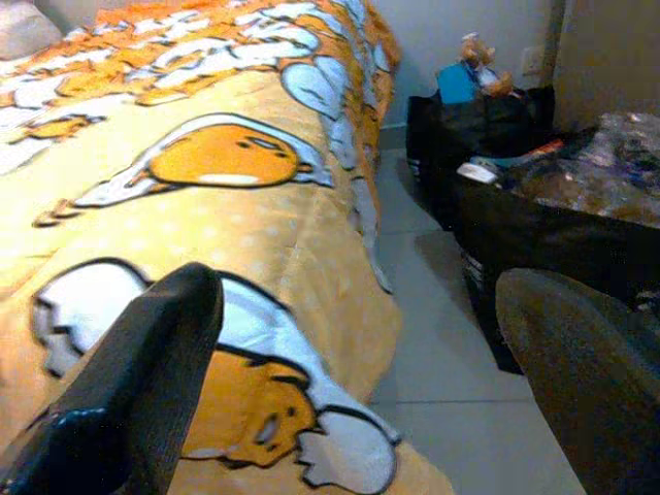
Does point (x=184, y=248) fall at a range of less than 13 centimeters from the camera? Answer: Nope.
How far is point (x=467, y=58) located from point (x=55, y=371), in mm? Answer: Best guess: 1153 millimeters.
